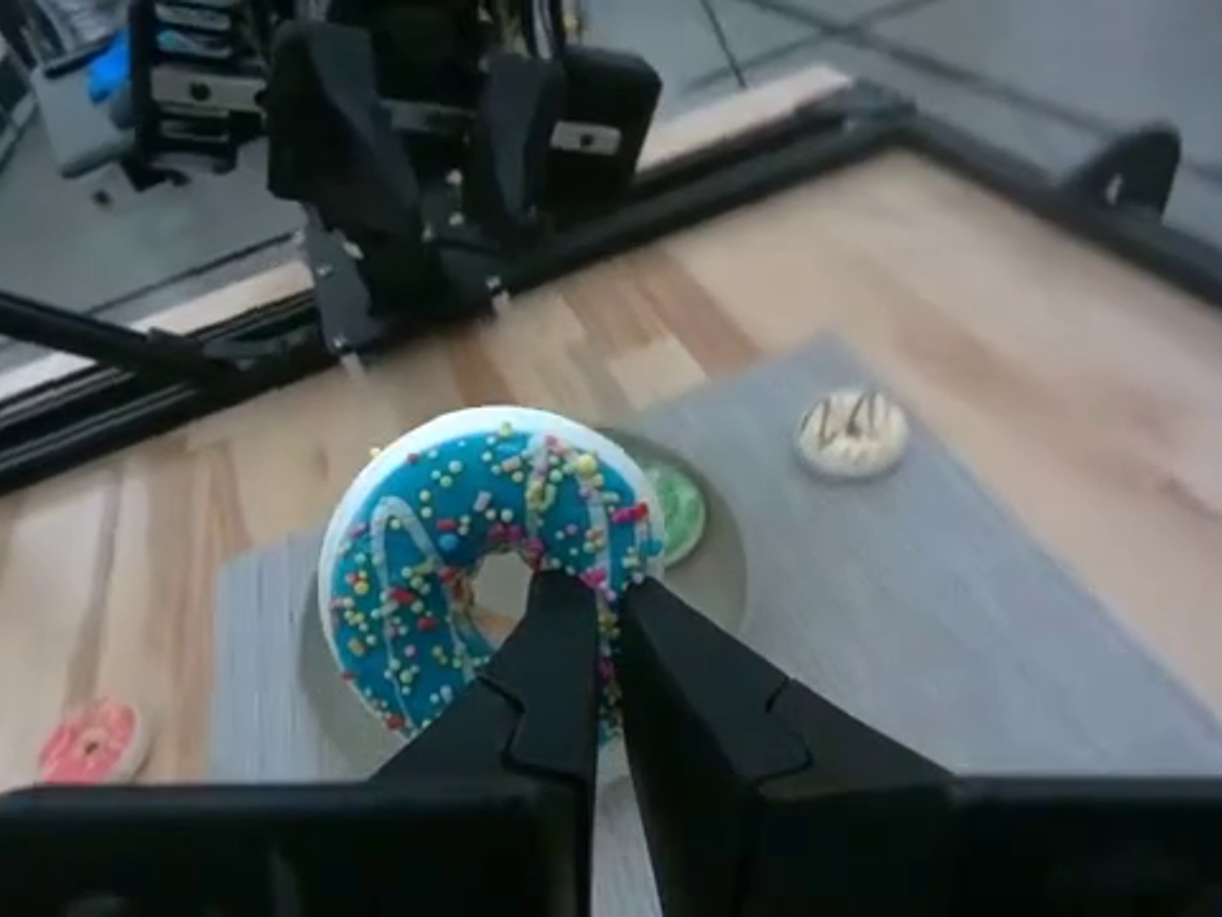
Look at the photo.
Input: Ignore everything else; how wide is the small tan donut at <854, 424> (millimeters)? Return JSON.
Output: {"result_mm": 47}
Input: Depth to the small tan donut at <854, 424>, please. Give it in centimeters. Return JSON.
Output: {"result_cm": 38.1}
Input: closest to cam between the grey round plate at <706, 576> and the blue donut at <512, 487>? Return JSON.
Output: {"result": "blue donut"}
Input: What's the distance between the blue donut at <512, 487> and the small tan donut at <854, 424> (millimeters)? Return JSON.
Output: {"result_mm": 315}
